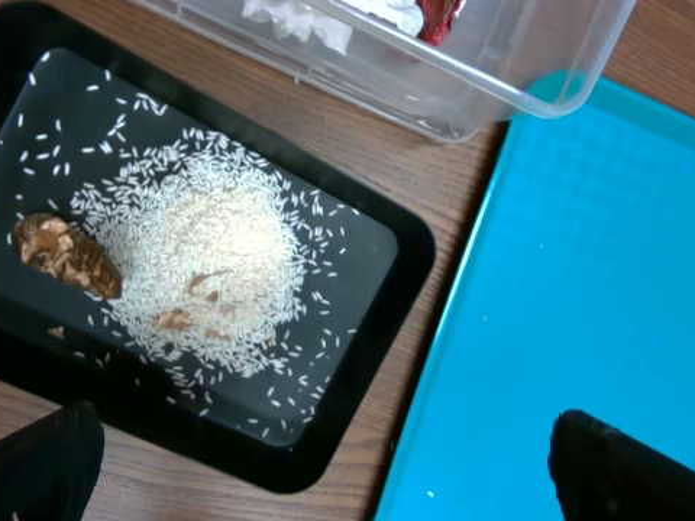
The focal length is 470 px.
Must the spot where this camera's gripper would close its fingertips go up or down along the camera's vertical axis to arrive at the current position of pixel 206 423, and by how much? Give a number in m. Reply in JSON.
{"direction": "down", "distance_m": 0.071}

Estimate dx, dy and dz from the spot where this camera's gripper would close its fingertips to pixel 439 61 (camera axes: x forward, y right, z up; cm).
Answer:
(11.2, 4.5, 12.1)

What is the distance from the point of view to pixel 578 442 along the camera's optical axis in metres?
0.09

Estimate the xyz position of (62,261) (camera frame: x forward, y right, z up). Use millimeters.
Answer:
(251, -157, 0)

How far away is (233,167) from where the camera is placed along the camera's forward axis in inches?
11.39

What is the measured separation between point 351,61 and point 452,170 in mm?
99

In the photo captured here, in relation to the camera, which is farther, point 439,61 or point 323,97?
point 323,97

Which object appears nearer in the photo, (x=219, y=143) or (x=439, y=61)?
(x=439, y=61)

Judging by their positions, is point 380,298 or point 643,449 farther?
point 380,298

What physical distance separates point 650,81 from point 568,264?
0.486 ft

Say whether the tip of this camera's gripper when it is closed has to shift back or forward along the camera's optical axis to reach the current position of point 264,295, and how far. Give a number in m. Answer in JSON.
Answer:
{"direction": "forward", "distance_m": 0.204}

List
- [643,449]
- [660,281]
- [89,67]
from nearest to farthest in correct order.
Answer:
[643,449] → [89,67] → [660,281]

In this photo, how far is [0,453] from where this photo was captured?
6.7 cm

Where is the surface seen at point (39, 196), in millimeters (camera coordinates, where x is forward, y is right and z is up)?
(268, -181, 38)

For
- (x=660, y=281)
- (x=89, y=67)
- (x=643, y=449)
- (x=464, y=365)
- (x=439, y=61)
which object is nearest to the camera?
(x=643, y=449)

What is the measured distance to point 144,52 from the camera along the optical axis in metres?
0.28

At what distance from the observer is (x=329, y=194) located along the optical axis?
0.998ft

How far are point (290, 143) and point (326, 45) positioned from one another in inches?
2.43

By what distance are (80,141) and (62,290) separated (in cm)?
9.0

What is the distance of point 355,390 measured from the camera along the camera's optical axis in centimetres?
29.4

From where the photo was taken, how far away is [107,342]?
28.3 cm

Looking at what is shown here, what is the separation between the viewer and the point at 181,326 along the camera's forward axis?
0.29m

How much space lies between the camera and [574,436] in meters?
0.09

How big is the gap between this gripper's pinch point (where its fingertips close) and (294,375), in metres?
0.22

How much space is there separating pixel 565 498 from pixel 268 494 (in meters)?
0.27

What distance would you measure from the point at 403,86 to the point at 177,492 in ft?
0.97

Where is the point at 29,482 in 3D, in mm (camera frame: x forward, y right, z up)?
(71, -50, -35)
